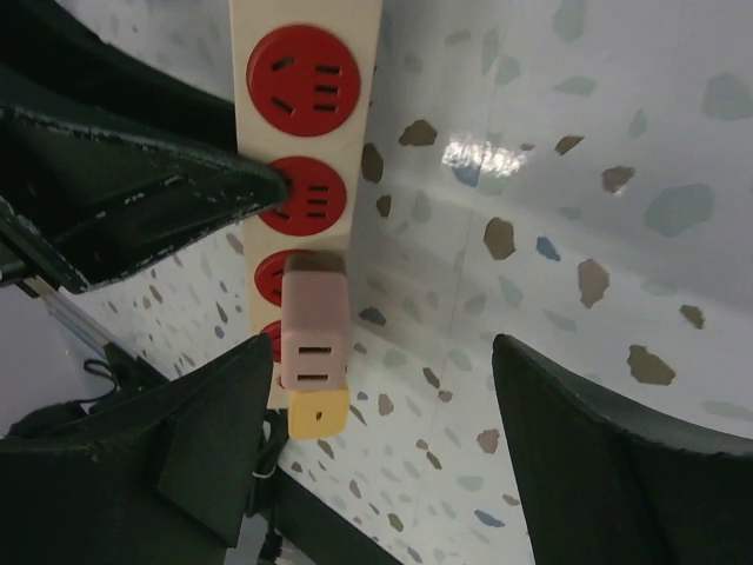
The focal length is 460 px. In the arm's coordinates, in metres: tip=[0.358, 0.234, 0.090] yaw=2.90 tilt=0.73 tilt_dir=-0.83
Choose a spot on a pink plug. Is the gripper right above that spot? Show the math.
Pink plug: pixel (314, 331)
Spot straight below the gripper: (487, 262)
Error right in the image ≈ -0.032 m
Error up in the image ≈ -0.008 m
Image right, in the arm's axes = (cos(yaw), sin(yaw)) = (cos(2.90), sin(2.90)) = (-0.971, 0.239)
Image up, in the arm's axes = (-sin(yaw), cos(yaw)) = (-0.239, -0.971)
Move = error right * image right + error up * image up = -0.032 * (-0.971, 0.239) + (-0.008) * (-0.239, -0.971) = (0.033, 0.000) m
Target = tip + move = (0.358, 0.234) + (0.033, 0.000) = (0.391, 0.234) m
Length of the move = sqrt(0.033^2 + 0.000^2) = 0.033 m
Lined up (within 0.02 m)? 0.033 >= 0.02, so no
